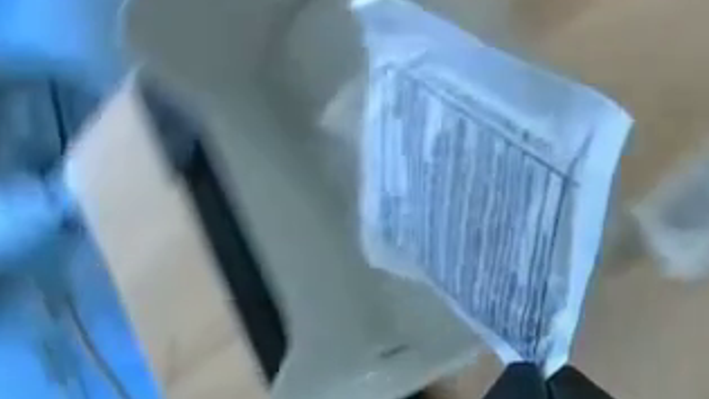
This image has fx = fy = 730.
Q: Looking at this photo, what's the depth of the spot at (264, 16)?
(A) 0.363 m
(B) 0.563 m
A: (A)
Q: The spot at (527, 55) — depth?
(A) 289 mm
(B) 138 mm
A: (A)
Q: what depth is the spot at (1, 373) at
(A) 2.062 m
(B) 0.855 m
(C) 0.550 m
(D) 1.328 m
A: (A)
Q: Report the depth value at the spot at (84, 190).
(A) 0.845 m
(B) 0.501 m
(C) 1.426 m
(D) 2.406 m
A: (B)
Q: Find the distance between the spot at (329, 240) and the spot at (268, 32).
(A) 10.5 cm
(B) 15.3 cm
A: (A)
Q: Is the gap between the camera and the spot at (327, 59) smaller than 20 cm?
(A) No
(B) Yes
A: (A)
